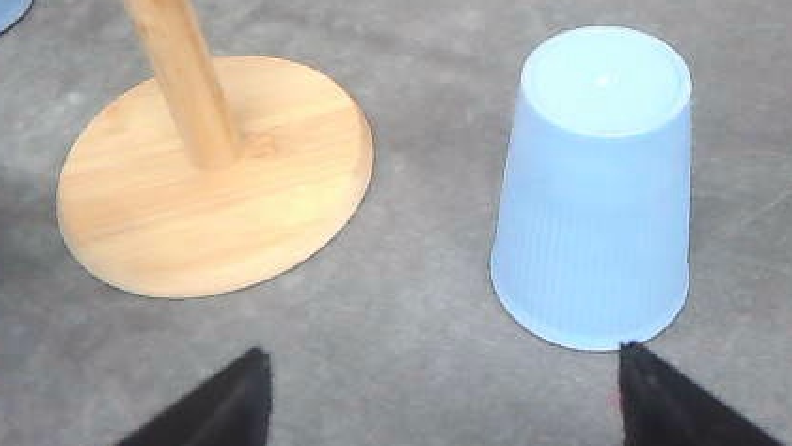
Give an estimate of the overall length of the light-blue ribbed cup seen at (589,247). Answer in cm. Leave out the unit.
=> 12.5
Does a 11 cm opening suffice to grasp the light-blue ribbed cup seen at (589,247) across its width? (Y/N)
=> Y
Tell me the distance from the camera to the light-blue ribbed cup seen at (589,247). Answer in cm. Leave out the unit.
=> 30.0
